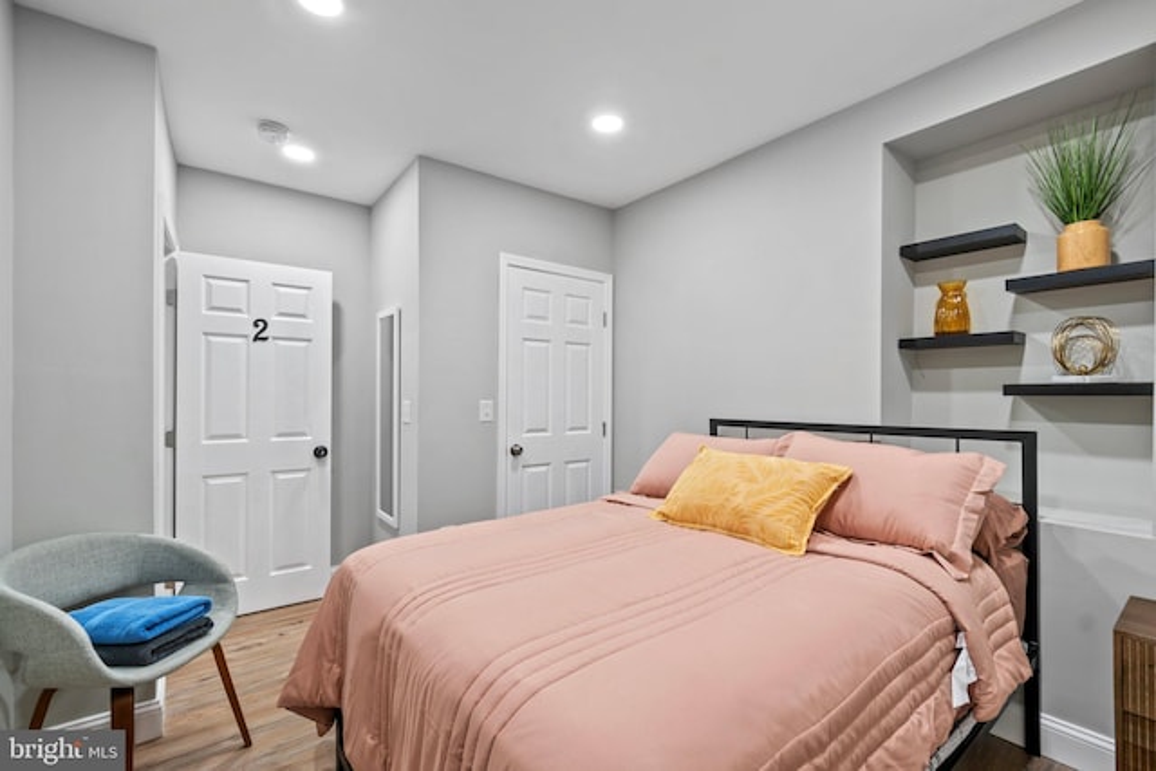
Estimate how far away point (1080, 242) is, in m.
2.043
